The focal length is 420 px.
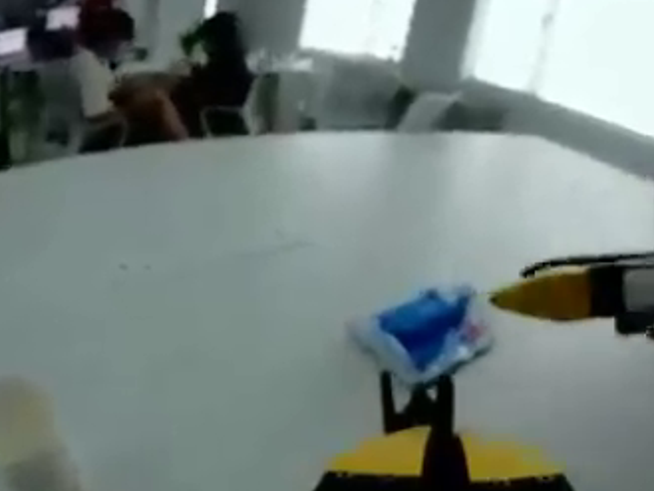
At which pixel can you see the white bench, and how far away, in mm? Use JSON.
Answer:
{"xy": [185, 263], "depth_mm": 521}

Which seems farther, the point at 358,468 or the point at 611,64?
the point at 611,64

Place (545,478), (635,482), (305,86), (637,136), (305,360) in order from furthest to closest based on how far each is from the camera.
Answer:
(305,86) > (637,136) > (305,360) > (635,482) > (545,478)

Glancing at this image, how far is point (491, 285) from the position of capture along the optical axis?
535mm

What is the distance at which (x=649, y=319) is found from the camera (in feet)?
0.628

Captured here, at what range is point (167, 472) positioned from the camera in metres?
0.263

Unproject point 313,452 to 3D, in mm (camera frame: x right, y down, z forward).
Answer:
(-18, 154, 293)

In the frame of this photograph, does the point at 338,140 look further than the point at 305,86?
No

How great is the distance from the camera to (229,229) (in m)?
0.616

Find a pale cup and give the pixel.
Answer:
(24,442)

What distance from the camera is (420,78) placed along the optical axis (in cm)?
307.9

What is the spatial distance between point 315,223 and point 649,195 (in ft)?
4.280

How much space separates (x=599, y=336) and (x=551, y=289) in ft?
1.011

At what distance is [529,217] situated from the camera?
0.797m

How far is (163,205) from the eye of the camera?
672 mm

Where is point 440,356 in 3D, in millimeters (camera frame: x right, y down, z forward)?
(106, 107, 386)

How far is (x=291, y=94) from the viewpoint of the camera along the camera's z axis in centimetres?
309.6

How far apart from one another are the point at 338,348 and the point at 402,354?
70 mm

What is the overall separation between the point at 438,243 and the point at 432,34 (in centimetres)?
283.1
